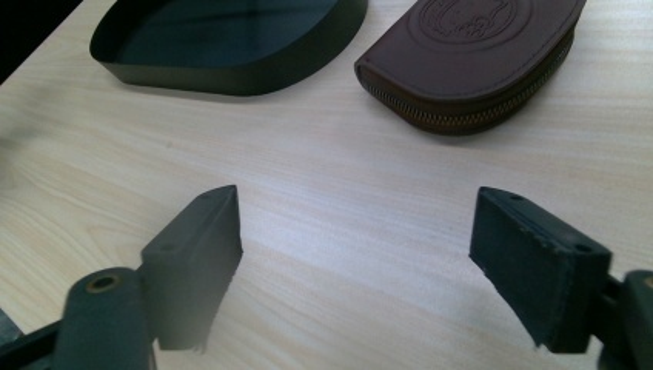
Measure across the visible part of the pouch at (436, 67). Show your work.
True size ≈ 10.0 cm
Edges: (354, 67), (556, 67)
Size in pixels = 556 − 354 = 202 px
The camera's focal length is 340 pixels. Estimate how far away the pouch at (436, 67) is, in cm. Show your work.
Distance = focal length × true size ÷ size in pixels = 340 × 10.0 ÷ 202 = 16.8 cm
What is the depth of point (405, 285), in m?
0.146
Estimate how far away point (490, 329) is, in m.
0.127
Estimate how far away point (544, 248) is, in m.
0.067
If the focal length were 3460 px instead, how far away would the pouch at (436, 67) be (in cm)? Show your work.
Distance = focal length × true size ÷ size in pixels = 3460 × 10.0 ÷ 202 = 171.3 cm
